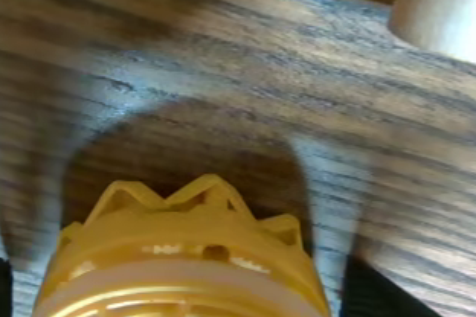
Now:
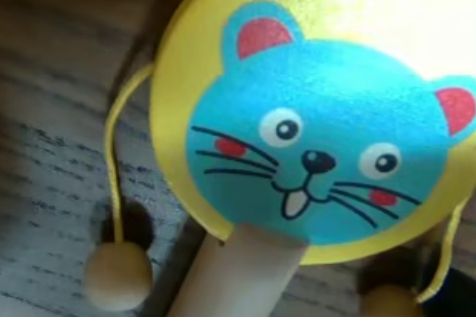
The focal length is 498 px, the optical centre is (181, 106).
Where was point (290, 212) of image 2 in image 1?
out of view
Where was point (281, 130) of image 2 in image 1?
out of view
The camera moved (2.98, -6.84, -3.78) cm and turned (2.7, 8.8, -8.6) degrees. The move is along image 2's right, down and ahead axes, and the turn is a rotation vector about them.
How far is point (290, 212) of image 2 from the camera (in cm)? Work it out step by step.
In image 1: out of view, so can't triangulate
Estimated depth ~ 7.5 cm
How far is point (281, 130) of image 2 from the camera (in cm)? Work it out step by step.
In image 1: out of view, so can't triangulate
Estimated depth ~ 6.9 cm
